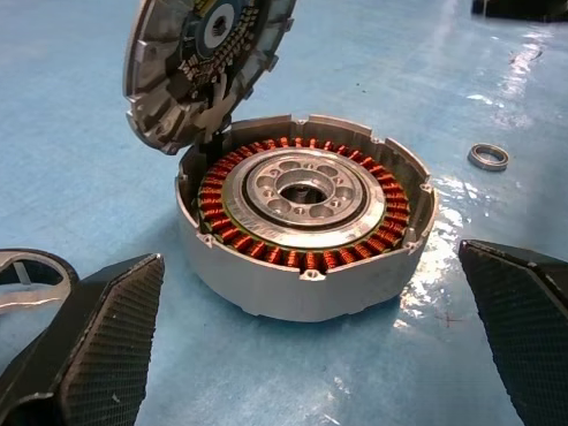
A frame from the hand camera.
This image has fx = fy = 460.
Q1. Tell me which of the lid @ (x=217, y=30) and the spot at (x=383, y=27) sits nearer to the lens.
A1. Between the spot at (x=383, y=27) and the lid @ (x=217, y=30), the nearer to the camera turns out to be the lid @ (x=217, y=30).

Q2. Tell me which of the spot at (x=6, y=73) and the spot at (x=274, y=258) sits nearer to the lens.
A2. Between the spot at (x=274, y=258) and the spot at (x=6, y=73), the nearer to the camera turns out to be the spot at (x=274, y=258).

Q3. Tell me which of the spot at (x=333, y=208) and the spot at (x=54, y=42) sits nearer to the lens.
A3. Between the spot at (x=54, y=42) and the spot at (x=333, y=208), the nearer to the camera turns out to be the spot at (x=333, y=208).

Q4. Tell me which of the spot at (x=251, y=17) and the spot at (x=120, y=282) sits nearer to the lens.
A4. Between the spot at (x=120, y=282) and the spot at (x=251, y=17), the nearer to the camera turns out to be the spot at (x=120, y=282).

